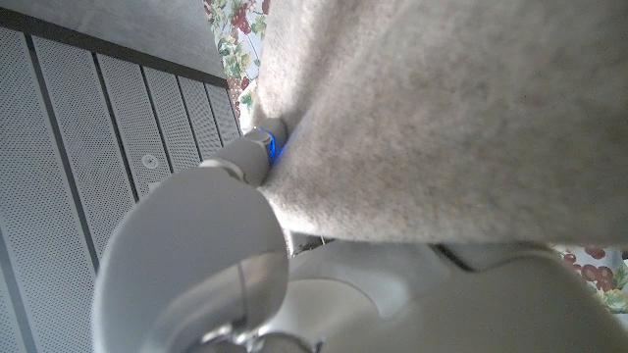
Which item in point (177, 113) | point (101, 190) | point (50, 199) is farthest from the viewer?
point (177, 113)

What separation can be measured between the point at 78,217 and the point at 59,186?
12.5 centimetres

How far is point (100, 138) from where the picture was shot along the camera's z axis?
3.283 feet

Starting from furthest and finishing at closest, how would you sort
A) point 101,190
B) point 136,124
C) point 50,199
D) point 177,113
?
1. point 177,113
2. point 136,124
3. point 101,190
4. point 50,199

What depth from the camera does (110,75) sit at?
3.601 feet

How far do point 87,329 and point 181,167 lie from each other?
764 mm

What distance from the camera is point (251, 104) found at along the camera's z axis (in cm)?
76.6

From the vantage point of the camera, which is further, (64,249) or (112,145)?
(112,145)

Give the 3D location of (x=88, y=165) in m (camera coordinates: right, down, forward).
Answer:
(-0.956, -0.072, 0.945)

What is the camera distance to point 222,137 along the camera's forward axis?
1599mm

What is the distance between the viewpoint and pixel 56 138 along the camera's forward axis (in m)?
0.88

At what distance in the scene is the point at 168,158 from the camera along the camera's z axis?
48.90 inches

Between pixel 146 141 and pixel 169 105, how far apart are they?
28.0cm

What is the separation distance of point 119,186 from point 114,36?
28.10 inches

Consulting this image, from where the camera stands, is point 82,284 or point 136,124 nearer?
point 82,284

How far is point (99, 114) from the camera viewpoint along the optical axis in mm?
1016

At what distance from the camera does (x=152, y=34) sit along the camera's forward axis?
1.19m

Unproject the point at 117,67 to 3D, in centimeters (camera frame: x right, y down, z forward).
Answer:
(-99.8, -55.3, 113.3)

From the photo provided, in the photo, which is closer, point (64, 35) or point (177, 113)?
point (64, 35)

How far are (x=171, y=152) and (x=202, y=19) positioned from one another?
0.71 meters

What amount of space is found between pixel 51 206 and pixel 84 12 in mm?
778

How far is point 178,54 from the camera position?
1.39 m

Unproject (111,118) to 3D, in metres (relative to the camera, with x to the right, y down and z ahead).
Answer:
(-0.957, -0.289, 1.054)
